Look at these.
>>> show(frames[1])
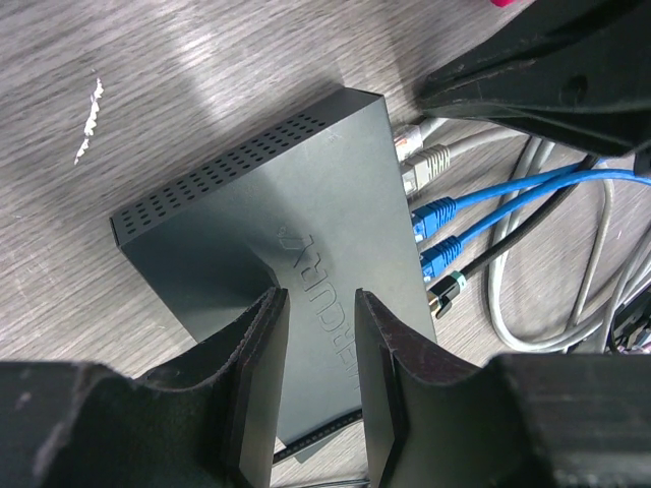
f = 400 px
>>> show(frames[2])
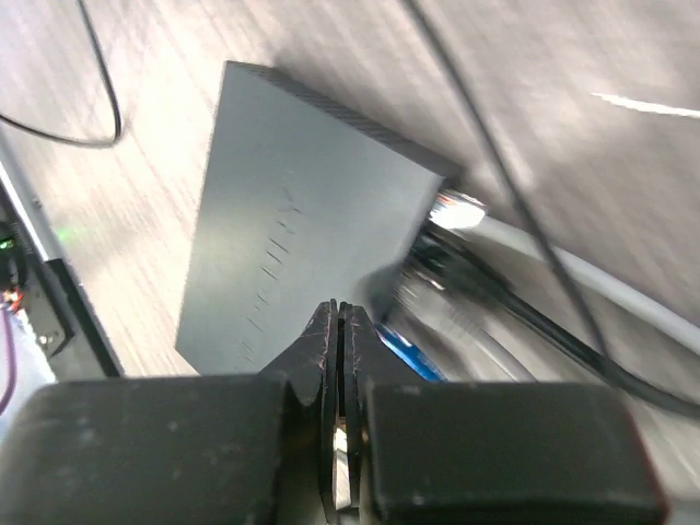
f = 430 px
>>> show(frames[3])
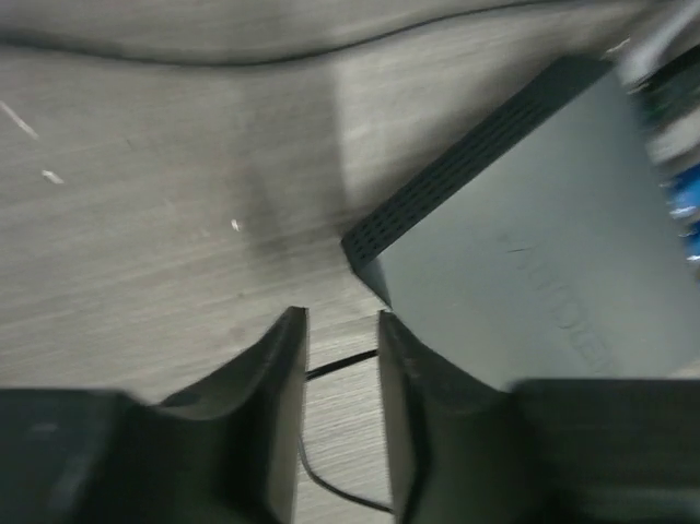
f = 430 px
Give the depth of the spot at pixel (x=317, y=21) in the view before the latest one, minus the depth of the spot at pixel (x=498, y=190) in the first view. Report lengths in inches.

-1.8

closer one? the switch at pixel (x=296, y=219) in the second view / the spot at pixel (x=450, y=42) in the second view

spot at pixel (x=450, y=42) in the second view

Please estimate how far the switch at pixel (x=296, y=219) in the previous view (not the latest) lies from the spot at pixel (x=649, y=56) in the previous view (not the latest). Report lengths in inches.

4.7

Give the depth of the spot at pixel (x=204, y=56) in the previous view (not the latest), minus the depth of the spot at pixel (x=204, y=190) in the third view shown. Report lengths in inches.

2.5

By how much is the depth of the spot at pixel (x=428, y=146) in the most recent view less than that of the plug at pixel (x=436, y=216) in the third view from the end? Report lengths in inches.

1.7

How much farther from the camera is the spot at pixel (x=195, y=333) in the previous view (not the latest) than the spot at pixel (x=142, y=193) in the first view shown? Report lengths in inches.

3.5

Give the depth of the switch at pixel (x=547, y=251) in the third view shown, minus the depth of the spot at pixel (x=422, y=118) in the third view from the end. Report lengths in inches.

-1.2

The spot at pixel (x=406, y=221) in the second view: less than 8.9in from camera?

yes

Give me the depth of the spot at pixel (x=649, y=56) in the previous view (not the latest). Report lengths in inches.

4.4

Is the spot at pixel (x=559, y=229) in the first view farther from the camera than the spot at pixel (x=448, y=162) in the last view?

yes

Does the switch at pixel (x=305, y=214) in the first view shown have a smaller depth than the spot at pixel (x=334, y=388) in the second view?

no

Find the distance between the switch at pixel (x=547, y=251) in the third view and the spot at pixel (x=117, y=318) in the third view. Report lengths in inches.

6.3

